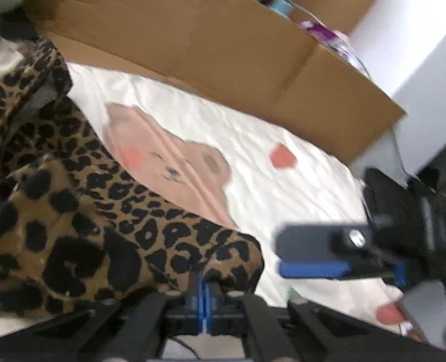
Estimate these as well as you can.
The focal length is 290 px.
Operator: Guess how far the cardboard box at (203, 33) is from the lens.
Robot: Around 48.6 centimeters
Operator: Guess how far point (180, 325) is from the lens.
Robot: Around 9.0 centimeters
Operator: Need to know how much deeper point (352, 140) is than point (41, 7).
Robot: Around 16.9 centimeters
Operator: What depth would a depth sensor at the camera report for point (156, 165)?
Robot: Around 33.1 centimeters
Operator: When you look at this picture and think about how far things are from the camera, which would you say is nearer, point (195, 44) or point (270, 330)?
Robot: Point (270, 330)
Operator: depth of point (141, 58)
Robot: Around 54.0 centimeters
